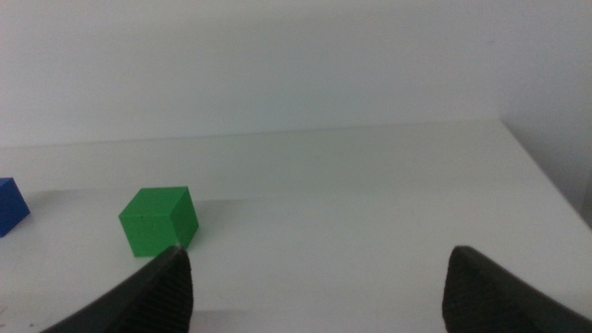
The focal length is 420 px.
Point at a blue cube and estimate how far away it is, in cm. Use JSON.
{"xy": [13, 206], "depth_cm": 46.9}
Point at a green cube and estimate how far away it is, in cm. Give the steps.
Location: (157, 216)
Endpoints: (123, 228), (194, 210)
Apparent size = √((194 - 123)² + (228 - 210)²) = 73 px
Real size ≈ 6.8 cm
Depth = focal length × real size / apparent size = 420 × 6.8 / 73 = 39.1 cm
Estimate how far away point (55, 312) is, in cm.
34.8
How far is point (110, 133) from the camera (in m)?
0.683
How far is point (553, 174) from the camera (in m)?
0.639
